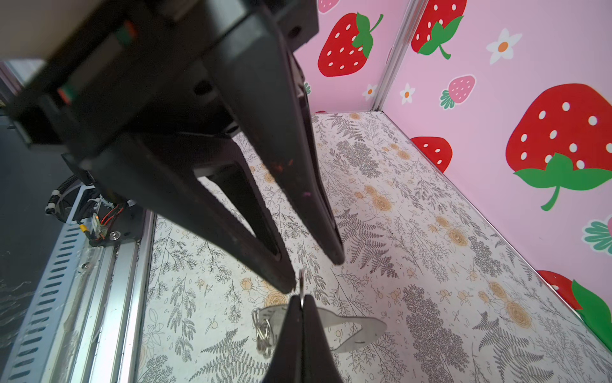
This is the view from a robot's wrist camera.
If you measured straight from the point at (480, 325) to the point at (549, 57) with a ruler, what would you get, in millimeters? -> roughly 493 mm
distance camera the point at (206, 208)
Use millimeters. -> 73 mm or so.
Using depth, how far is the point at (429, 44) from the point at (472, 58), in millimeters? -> Just about 148 mm.
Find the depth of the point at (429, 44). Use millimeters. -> 641 mm from the camera.
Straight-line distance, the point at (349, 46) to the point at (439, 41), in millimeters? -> My estimate is 252 mm.
